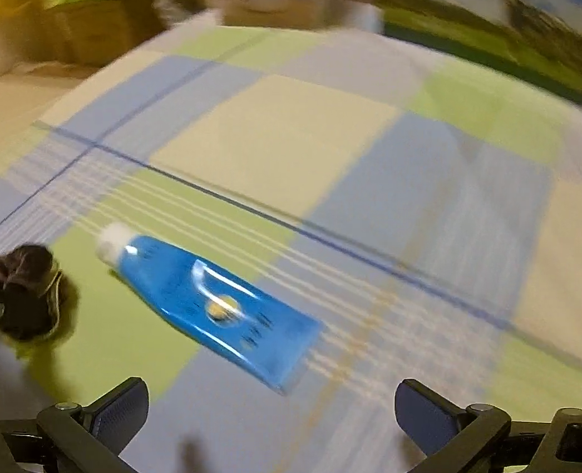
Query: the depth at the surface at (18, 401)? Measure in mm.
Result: 185
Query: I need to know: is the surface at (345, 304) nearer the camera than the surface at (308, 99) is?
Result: Yes
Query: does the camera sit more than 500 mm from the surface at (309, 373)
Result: No
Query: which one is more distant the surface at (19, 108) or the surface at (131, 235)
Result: surface at (19, 108)
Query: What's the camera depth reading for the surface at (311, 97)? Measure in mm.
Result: 374
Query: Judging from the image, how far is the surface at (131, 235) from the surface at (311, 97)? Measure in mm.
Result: 222
